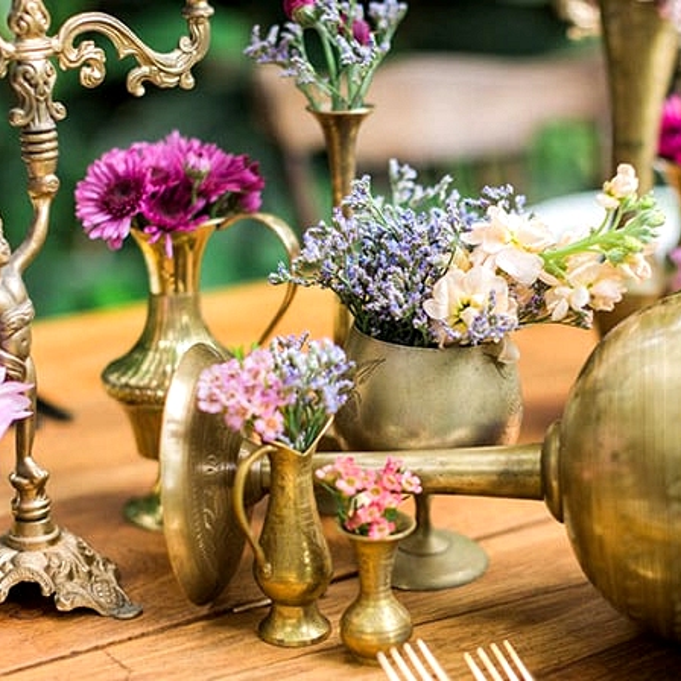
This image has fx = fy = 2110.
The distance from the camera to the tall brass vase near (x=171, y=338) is 1.3 m.
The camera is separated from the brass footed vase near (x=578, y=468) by 1.1 m.
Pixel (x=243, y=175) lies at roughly 1.3 m from the camera.
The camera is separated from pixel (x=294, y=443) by 1.1 m.
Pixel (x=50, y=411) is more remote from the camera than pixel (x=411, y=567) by 0.3 m.
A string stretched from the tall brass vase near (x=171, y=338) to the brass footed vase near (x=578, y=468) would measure 0.3 m.
